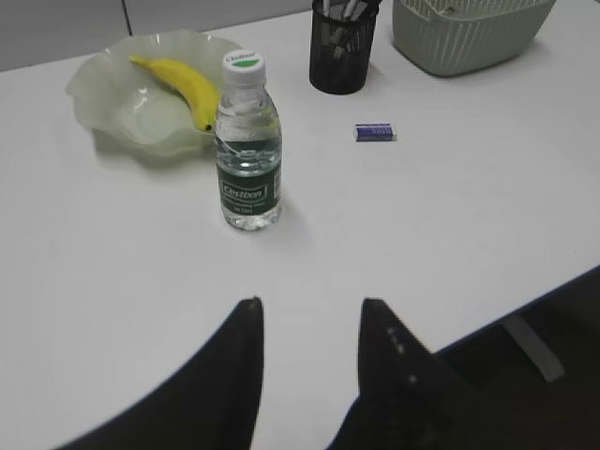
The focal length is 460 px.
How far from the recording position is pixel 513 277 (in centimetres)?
42.4

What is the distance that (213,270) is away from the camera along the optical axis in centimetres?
41.4

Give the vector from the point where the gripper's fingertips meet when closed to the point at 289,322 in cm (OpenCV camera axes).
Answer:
(-1.2, 6.1, 26.4)

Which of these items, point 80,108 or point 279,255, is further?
point 80,108

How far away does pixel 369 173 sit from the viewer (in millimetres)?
506

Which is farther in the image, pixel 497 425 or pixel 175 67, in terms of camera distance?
pixel 175 67

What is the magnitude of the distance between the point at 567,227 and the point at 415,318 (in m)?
0.20

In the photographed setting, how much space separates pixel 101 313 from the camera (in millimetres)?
382

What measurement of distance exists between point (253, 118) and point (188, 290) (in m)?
0.16

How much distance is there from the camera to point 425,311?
1.301 feet

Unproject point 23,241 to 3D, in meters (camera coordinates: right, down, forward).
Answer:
(-0.253, 0.032, 0.425)

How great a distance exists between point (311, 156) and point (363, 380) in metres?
0.42

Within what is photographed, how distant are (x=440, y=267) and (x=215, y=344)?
367 mm

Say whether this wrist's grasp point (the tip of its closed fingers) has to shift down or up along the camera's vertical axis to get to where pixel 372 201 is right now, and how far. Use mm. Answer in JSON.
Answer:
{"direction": "up", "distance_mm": 41}

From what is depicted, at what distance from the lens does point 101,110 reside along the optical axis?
20.37 inches

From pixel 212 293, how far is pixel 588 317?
113.6 centimetres

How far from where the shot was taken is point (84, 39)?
2.036 ft

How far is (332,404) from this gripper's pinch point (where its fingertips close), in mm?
249

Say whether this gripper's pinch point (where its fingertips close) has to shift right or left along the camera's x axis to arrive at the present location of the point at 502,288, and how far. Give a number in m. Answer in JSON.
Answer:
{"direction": "right", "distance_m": 0.178}

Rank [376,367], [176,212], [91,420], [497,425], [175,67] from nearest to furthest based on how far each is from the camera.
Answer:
[497,425] < [376,367] < [91,420] < [176,212] < [175,67]

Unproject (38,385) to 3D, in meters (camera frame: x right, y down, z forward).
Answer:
(-0.192, 0.131, 0.342)

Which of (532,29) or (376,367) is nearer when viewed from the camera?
(376,367)

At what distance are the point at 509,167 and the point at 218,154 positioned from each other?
0.33 m

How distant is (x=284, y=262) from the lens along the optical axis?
0.42m

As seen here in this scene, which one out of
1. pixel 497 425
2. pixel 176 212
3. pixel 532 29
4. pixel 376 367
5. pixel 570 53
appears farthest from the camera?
pixel 570 53

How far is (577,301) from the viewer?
1204 millimetres

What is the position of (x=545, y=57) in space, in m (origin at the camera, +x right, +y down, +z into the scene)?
(0.359, -0.219, 0.682)
